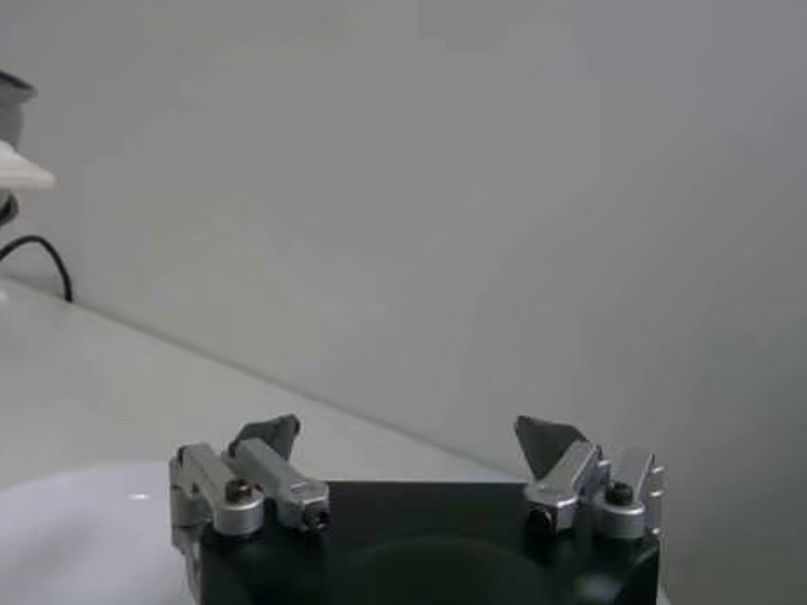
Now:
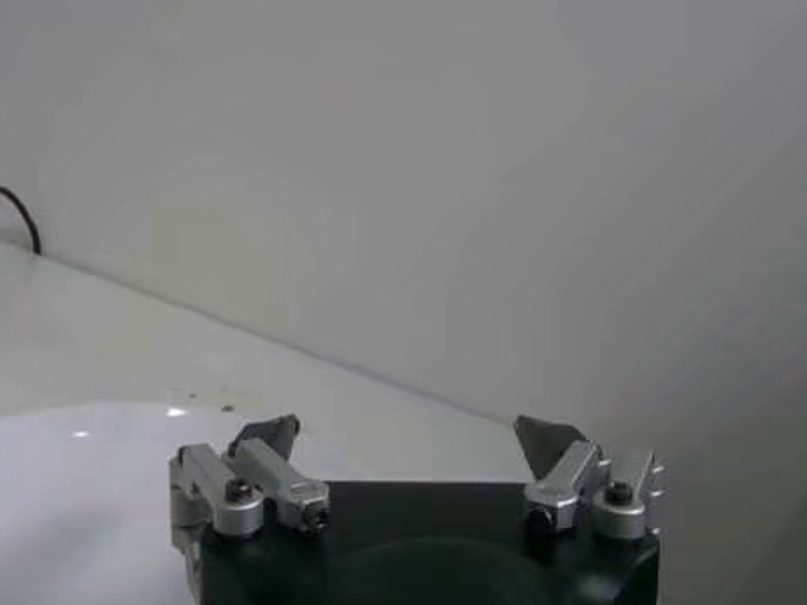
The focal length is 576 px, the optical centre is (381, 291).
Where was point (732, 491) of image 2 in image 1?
[781, 551]
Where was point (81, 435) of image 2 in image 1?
[118, 494]
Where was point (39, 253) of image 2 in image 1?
[70, 301]
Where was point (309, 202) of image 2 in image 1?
[341, 251]
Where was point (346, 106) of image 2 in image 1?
[378, 157]
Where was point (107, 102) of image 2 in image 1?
[143, 154]
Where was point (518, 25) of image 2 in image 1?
[549, 78]
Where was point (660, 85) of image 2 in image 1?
[693, 135]
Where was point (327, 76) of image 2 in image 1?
[359, 128]
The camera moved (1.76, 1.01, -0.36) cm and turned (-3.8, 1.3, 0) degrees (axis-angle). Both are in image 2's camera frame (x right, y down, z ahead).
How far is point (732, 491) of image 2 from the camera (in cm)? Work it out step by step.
In image 1: (781, 551)
Lens distortion: small
Without the rotation = (781, 551) rotated by (3.8, -1.3, 0) degrees = (752, 503)
Shift in x = 752 - 732 = 20 px
Pixels from centre = 752 - 381 = 371 px
Depth = (focal length * move right - pixels from centre * move ahead) / shift = (576 * 1.76 - 371 * (-0.36)) / 20 = (1013.76 - (-133.56)) / 20 = 1147.32 / 20 = 57.4 cm
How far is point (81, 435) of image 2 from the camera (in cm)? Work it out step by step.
In image 1: (118, 494)
Lens distortion: small
Without the rotation = (118, 494) rotated by (3.8, -1.3, 0) degrees = (108, 454)
Shift in x = 108 - 81 = 27 px
Pixels from centre = 108 - 381 = -273 px
Depth = (focal length * move right - pixels from centre * move ahead) / shift = (576 * 1.76 - (-273) * (-0.36)) / 27 = (1013.76 - 98.28) / 27 = 915.48 / 27 = 33.9 cm
